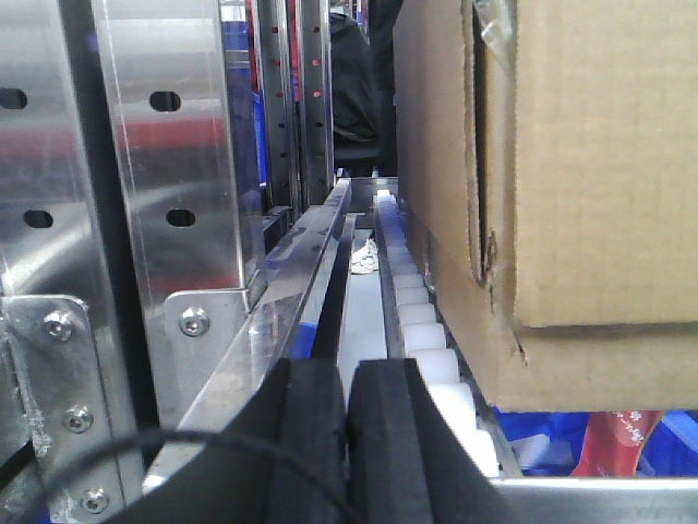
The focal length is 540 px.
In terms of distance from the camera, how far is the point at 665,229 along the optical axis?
0.19 m

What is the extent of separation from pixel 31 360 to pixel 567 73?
0.26 metres

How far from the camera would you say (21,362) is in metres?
0.26

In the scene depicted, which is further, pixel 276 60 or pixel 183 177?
pixel 276 60

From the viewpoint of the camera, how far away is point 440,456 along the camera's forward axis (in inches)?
2.96

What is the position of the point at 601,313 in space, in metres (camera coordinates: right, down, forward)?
(0.095, 0.027, 0.195)

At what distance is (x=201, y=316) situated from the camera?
0.25m

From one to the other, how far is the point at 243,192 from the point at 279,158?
59.7cm

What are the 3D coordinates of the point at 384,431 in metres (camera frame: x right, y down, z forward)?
(0.007, 0.029, 0.080)

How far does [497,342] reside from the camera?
0.711 feet

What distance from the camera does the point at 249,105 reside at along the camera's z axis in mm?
248

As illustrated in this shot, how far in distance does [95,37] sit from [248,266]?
0.12 meters

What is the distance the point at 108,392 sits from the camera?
0.876 feet

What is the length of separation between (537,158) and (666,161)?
0.04 m

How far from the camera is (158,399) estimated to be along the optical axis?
26.7 cm

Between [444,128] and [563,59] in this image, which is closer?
[563,59]

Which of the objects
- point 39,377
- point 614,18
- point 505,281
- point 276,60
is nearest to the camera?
point 614,18
